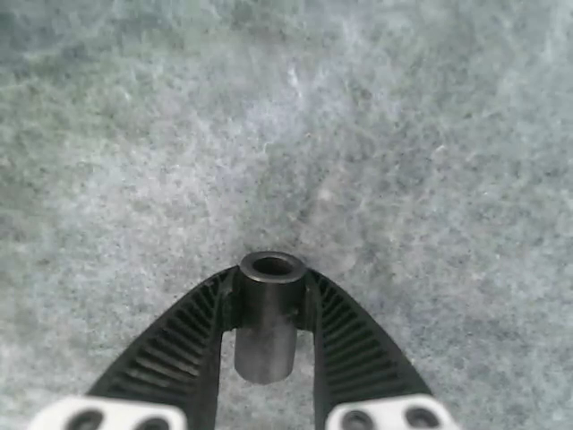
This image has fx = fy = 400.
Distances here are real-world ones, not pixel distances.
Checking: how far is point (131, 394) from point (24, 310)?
7.6 cm
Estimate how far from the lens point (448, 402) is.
14.0 cm
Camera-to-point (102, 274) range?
12.8 cm
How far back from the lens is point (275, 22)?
11.4 cm
